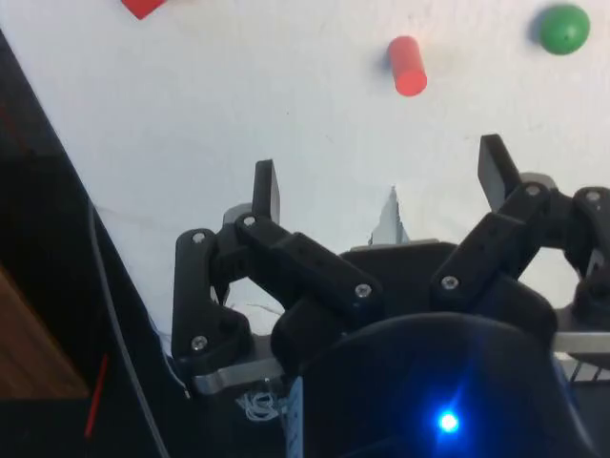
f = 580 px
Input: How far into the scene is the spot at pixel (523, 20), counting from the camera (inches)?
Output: Close to 21.6 inches.
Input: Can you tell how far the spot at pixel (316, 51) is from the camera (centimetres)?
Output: The depth is 57.4 centimetres.
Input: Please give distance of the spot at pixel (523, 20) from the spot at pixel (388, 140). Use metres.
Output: About 0.180 metres, straight-line.
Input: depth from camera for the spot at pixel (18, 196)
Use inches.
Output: Depth: 59.5 inches.
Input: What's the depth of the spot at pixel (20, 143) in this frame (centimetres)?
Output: Depth: 161.1 centimetres.
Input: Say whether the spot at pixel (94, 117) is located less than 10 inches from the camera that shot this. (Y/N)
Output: N
